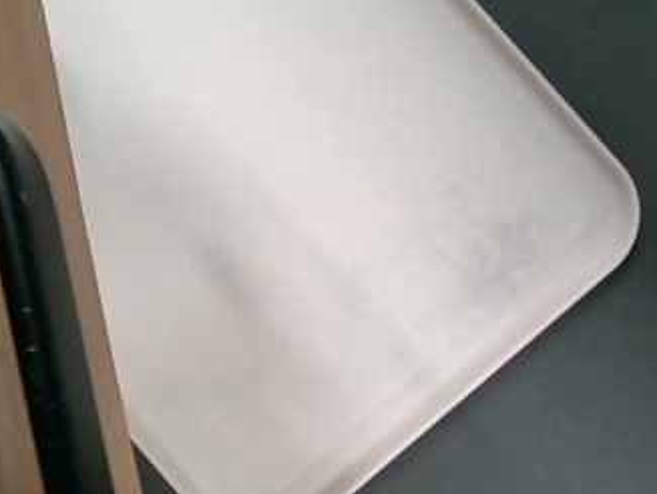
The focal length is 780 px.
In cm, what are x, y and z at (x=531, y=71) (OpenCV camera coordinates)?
(9.7, -8.3, 37.2)

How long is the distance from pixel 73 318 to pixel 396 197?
265 mm

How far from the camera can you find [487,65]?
0.381 m

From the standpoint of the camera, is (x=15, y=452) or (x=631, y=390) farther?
(x=631, y=390)

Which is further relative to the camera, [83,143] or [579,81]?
[83,143]

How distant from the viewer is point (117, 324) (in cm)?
39.9

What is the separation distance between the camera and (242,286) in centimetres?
39.2

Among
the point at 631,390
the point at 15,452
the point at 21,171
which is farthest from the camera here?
the point at 631,390

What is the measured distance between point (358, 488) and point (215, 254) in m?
0.138

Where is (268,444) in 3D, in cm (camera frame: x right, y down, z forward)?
(-3.0, 10.0, 38.6)

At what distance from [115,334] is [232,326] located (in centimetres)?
6.0

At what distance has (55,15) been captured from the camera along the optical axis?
0.414m

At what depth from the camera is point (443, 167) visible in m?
0.382

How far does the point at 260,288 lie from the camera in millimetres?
391

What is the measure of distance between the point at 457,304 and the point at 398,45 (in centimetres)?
13.0

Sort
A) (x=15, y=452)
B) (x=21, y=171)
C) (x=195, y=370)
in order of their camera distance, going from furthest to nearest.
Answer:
(x=195, y=370), (x=15, y=452), (x=21, y=171)

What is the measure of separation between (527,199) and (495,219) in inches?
0.72

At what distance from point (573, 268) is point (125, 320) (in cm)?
22.5

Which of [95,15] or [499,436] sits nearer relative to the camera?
[499,436]

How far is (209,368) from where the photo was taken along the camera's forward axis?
1.287 ft

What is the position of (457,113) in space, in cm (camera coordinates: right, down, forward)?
(6.3, -6.5, 38.2)

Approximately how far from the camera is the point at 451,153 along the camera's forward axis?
0.382 m

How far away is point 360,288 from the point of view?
38.4 centimetres
